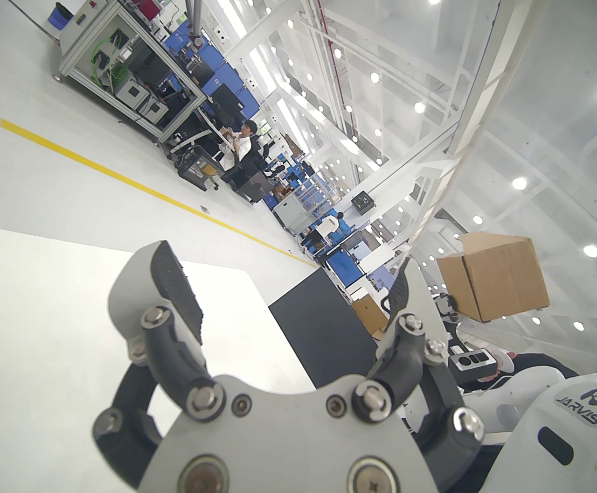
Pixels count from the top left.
For pixel (141, 143) versus pixel (339, 262), the deeper object is pixel (339, 262).
For pixel (78, 467) versus pixel (190, 221), the deeper object is pixel (190, 221).
For pixel (303, 57) versus pixel (167, 21), the deeper object is pixel (303, 57).
The distance from pixel (190, 221) to pixel (78, 467) is 2.29 m.
The depth of pixel (65, 426) is 0.25 m.
The distance separating pixel (167, 21) and pixel (141, 143) is roughly 1.53 m.
